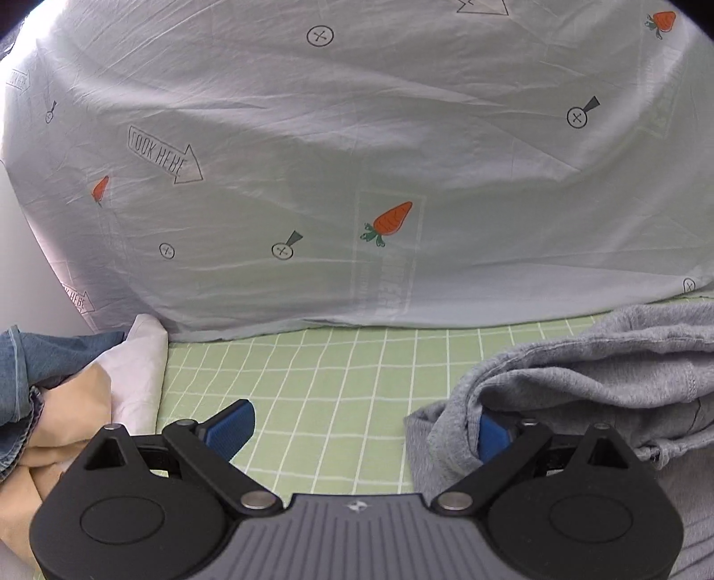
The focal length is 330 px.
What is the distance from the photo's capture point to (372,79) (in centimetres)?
28.1

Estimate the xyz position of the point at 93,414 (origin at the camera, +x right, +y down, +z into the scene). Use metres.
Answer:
(-0.324, 0.112, 0.307)

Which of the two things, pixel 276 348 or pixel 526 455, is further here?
pixel 276 348

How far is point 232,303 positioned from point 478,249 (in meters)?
0.358

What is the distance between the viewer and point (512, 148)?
0.305m

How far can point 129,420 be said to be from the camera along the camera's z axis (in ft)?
1.081

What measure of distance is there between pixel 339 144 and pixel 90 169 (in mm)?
432

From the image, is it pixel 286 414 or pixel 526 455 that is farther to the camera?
pixel 286 414

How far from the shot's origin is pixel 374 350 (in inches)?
15.68

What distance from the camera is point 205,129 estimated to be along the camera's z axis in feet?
1.036

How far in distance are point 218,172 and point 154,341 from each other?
299mm

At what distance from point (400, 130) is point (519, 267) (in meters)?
0.226

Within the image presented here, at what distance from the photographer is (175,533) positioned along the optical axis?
0.150 feet

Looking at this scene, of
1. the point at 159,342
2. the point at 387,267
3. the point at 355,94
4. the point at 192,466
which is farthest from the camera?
the point at 159,342

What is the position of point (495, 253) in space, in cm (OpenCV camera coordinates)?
(17.7, -8.9, 38.9)

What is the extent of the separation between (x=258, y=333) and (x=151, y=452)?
0.408 metres

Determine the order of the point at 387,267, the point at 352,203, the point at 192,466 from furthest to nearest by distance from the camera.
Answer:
1. the point at 387,267
2. the point at 352,203
3. the point at 192,466

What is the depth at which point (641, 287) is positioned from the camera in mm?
327

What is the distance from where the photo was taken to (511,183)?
328 millimetres

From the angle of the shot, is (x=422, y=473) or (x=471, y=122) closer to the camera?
(x=422, y=473)

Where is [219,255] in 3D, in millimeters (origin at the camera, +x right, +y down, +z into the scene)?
(-190, -96, 432)

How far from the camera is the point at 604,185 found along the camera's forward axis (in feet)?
0.972

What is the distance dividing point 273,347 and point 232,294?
0.347 feet
